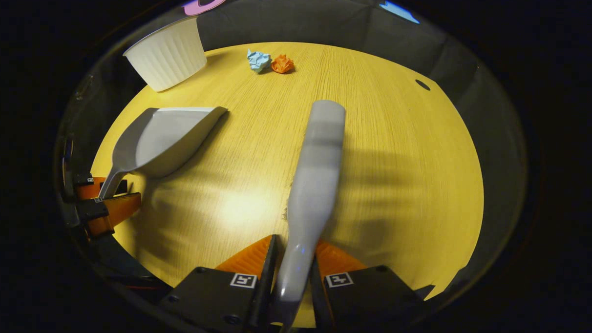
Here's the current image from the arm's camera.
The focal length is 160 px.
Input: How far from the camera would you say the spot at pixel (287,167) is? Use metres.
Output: Approximately 0.184 metres.
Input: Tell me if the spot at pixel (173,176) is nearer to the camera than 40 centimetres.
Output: Yes.
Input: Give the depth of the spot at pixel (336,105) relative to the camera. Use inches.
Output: Approximately 5.1 inches.
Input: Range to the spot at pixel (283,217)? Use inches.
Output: Approximately 6.3 inches.
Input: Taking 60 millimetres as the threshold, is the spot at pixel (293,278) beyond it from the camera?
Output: Yes.
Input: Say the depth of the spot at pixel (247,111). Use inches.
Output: Approximately 8.8 inches.
